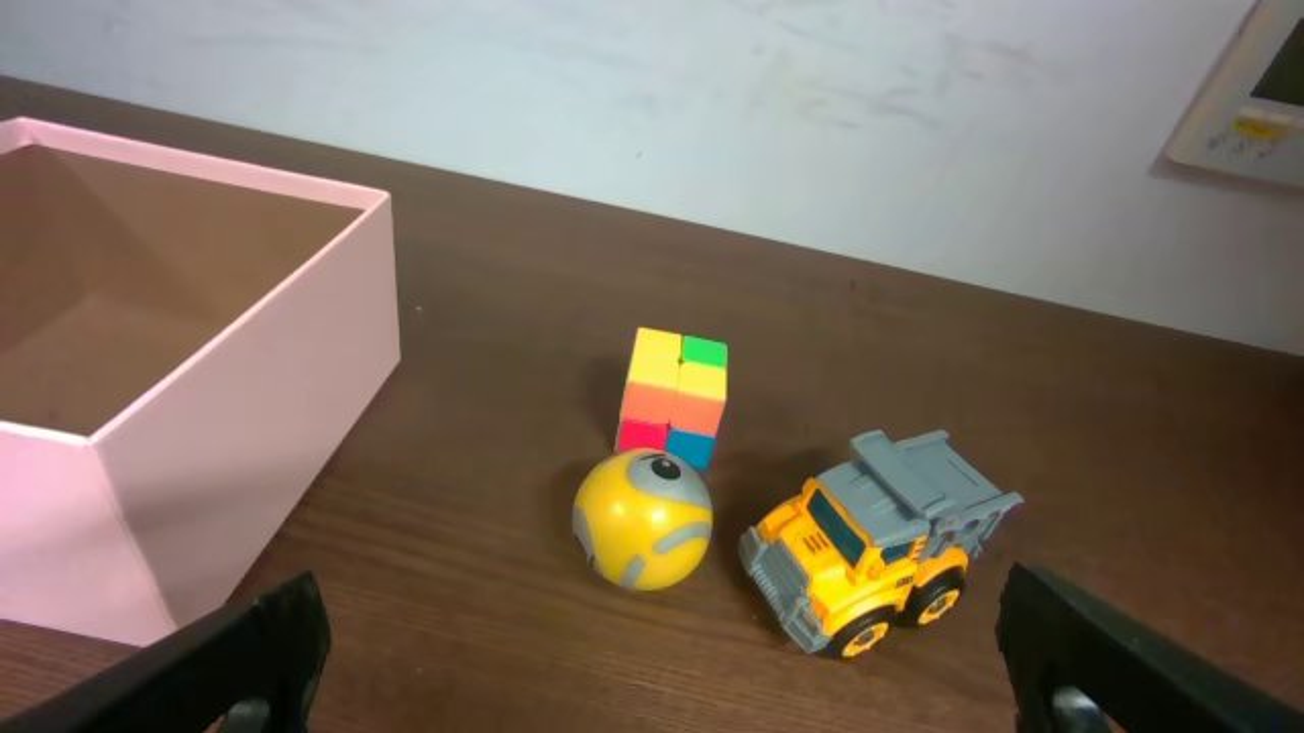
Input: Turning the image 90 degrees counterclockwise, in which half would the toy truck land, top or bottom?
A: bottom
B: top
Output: B: top
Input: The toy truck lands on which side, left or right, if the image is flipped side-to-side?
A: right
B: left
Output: B: left
